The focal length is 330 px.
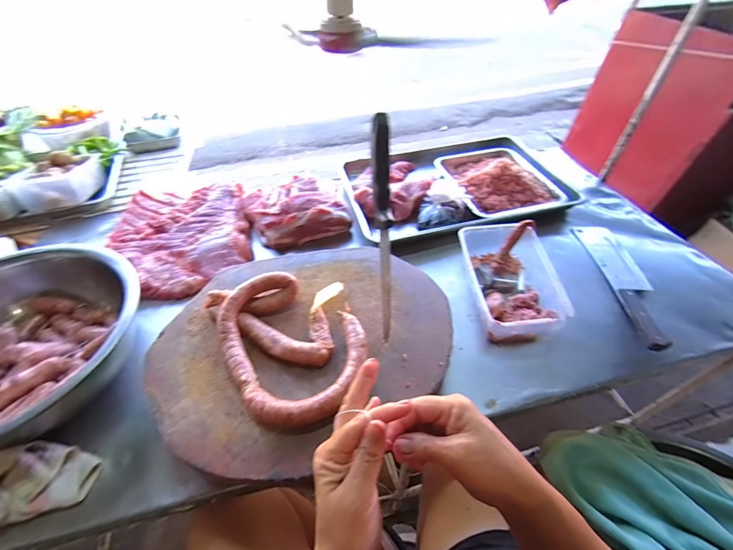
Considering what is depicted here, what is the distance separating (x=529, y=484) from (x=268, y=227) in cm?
68.2

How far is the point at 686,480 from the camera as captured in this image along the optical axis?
21.00 inches

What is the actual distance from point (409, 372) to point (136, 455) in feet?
1.38

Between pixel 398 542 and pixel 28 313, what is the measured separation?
0.90 metres

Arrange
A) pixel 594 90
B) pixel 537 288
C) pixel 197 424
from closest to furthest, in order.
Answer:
pixel 197 424 < pixel 537 288 < pixel 594 90

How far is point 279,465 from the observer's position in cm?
39.5

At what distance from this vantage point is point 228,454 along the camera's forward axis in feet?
1.34

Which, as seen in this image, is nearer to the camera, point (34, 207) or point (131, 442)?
point (131, 442)

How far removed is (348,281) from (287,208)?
0.29 m

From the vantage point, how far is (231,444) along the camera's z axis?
416 mm

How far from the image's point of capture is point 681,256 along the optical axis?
0.77 metres

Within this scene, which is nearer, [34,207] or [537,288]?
[537,288]

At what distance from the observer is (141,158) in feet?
3.50

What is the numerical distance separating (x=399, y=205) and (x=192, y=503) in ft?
2.30

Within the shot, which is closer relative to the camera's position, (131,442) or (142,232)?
(131,442)

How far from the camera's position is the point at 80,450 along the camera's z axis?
1.582 ft

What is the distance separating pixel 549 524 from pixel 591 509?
34.3 cm

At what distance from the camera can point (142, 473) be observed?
1.576ft

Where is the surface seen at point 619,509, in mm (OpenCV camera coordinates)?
(381, 353, 504)

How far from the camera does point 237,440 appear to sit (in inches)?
16.50

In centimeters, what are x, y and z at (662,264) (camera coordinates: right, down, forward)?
(68.8, -2.4, 77.6)

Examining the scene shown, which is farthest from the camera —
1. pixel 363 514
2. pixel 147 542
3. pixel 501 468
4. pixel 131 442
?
pixel 147 542

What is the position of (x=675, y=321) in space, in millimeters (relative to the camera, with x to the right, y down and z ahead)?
(587, 87, 635)
